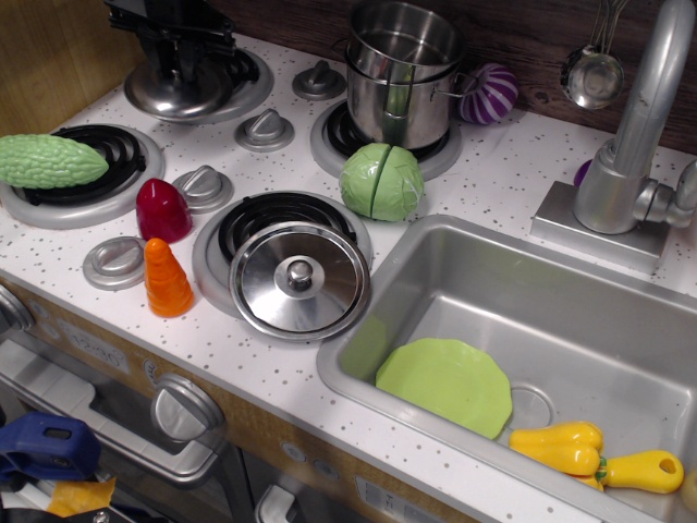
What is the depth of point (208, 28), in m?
0.508
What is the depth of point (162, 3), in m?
0.488
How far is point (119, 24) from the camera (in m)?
0.529
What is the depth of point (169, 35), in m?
0.527
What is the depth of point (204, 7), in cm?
51.6
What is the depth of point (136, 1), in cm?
51.0
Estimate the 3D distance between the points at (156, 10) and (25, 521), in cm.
37.4
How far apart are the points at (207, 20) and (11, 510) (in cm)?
37.8
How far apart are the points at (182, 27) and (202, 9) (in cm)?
2.3
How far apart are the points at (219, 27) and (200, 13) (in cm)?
2.0
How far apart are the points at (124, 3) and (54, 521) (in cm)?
39.3
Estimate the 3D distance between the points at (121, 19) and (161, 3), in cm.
5.5
